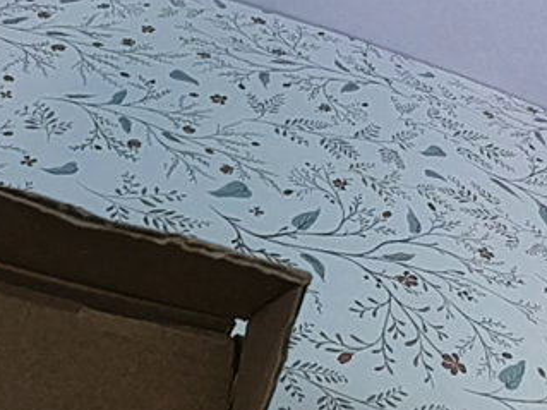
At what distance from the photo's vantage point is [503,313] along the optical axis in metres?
0.426

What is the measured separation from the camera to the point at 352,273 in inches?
16.45

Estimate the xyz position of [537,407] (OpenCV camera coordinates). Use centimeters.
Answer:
(18.5, 14.3, 36.6)

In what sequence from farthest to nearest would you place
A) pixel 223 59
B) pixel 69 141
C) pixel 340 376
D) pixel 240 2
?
pixel 240 2, pixel 223 59, pixel 69 141, pixel 340 376

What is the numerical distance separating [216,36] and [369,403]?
1.432 ft

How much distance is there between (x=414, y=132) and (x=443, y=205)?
10.7 centimetres

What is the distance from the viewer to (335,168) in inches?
19.89

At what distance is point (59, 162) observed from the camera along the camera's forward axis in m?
0.425

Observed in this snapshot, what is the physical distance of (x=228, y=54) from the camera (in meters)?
0.605

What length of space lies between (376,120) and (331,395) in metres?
0.317

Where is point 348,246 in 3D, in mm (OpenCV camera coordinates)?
(57, 31, 439)

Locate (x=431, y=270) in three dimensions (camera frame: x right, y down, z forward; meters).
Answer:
(0.122, 0.051, 0.442)

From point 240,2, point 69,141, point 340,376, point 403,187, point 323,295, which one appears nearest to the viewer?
point 340,376

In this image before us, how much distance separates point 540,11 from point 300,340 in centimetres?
52.4

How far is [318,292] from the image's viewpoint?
39.8cm

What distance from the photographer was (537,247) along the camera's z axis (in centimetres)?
49.6

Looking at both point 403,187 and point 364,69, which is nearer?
point 403,187

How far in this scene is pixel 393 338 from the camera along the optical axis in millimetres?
384

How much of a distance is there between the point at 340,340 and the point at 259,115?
24.1 cm

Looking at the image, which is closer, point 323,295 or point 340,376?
point 340,376

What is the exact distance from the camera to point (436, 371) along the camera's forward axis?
0.371m

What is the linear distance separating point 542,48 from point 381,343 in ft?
1.608

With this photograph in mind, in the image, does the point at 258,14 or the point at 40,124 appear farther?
the point at 258,14
